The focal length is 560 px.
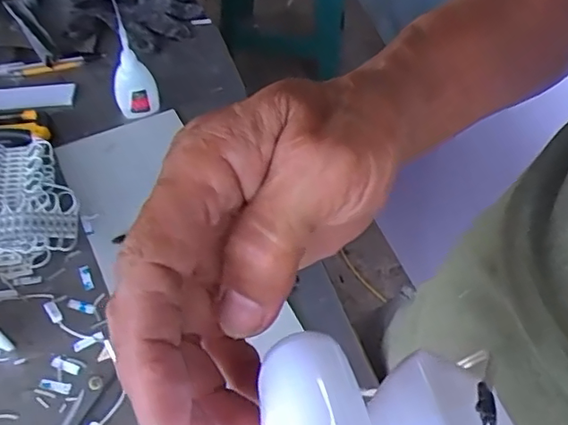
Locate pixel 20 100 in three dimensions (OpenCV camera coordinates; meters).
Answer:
(-0.298, -0.127, 0.636)

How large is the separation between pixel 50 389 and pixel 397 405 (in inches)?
15.23

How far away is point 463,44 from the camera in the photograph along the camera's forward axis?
0.268 m

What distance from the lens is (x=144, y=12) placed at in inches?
29.11

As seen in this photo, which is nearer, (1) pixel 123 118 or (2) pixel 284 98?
(2) pixel 284 98

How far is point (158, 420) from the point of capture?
0.139 meters

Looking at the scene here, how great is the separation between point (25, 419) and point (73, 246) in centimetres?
15.5

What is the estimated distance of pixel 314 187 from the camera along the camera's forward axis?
167 millimetres

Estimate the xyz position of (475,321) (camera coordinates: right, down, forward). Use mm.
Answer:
(92, 53, 270)

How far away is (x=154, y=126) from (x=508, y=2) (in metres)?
0.433

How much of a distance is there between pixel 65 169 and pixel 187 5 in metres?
0.304

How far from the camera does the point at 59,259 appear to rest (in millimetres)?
524

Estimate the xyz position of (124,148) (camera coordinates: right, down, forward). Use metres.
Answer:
(-0.175, -0.070, 0.618)

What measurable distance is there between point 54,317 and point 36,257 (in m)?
0.071

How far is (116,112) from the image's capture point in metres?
0.628

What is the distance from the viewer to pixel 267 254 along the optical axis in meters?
0.167

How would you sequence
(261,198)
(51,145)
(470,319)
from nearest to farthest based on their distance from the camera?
(261,198), (470,319), (51,145)

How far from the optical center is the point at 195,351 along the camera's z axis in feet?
0.618

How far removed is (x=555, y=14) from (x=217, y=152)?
241 millimetres

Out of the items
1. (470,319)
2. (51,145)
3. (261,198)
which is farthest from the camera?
(51,145)

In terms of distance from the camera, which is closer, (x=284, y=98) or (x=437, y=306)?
(x=284, y=98)

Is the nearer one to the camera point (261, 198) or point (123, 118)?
point (261, 198)

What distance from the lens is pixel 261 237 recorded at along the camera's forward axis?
6.58 inches
